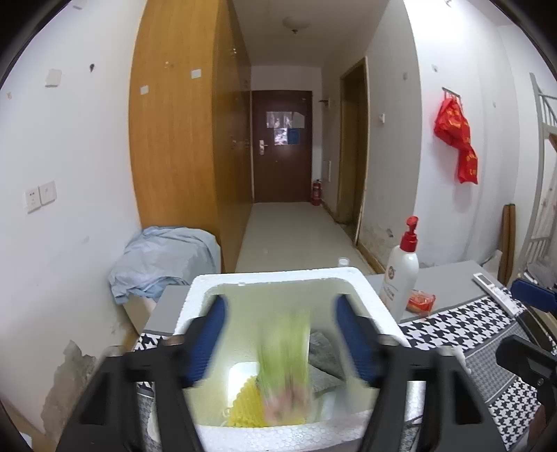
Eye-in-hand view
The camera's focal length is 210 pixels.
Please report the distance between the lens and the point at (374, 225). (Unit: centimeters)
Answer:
173.6
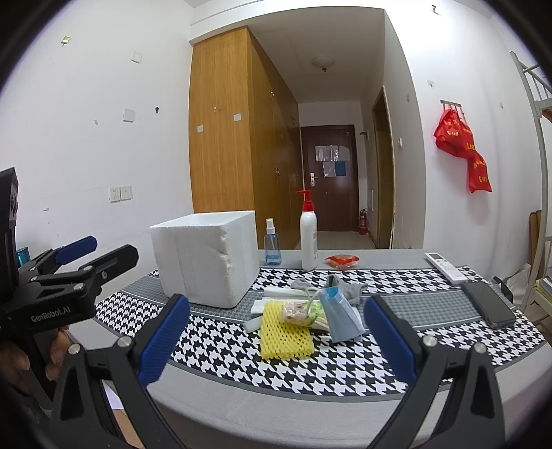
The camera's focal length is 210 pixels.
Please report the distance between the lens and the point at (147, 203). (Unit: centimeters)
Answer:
120.4
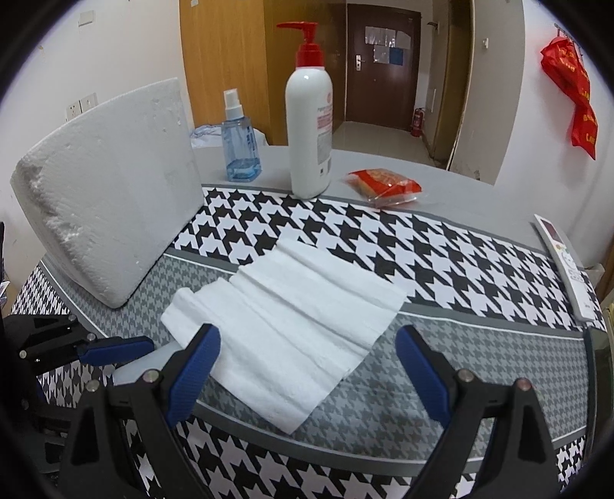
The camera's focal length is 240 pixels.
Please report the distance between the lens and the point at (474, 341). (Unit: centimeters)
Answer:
13.2
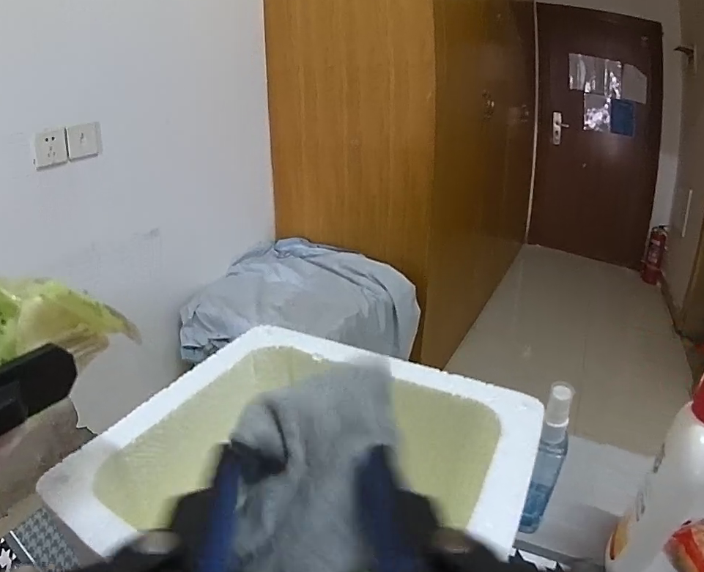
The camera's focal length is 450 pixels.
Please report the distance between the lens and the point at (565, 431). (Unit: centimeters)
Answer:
26.9
